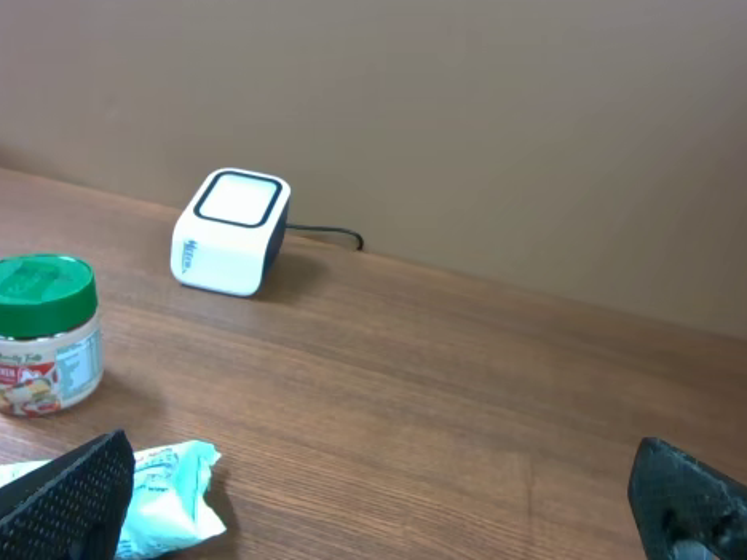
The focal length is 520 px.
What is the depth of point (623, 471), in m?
0.370
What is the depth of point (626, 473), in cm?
37.0
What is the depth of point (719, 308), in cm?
59.5
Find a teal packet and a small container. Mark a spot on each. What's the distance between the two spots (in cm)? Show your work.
Teal packet: pixel (171, 520), depth ≈ 23.7 cm
Small container: pixel (32, 289), depth ≈ 30.2 cm
Gap in the image plane ≈ 15.0 cm
Depth gap = 30.2 - 23.7 = 6.5 cm
Distance = √(gap in the image plane² + depth gap²) = √(15.0² + 6.5²) = 16.3 cm
